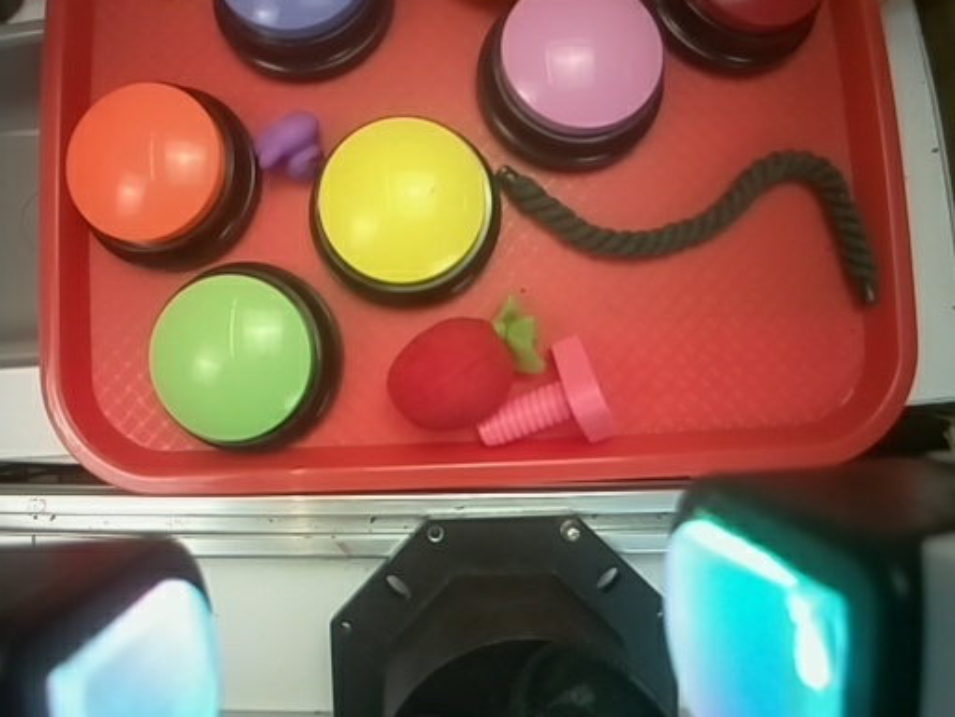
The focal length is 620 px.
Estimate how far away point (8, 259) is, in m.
0.298
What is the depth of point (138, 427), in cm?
29.1
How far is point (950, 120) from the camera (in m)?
0.304
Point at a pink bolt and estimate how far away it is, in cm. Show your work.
Location: (576, 399)
Edge pixels: (479, 433), (597, 383)
Span in pixels = sqrt((597 - 479)^2 + (433 - 383)^2) = 128 px
Real span ≈ 5.6 cm
Depth = focal length * real span / span in pixels = 620 * 5.6 / 128 = 27.1 cm
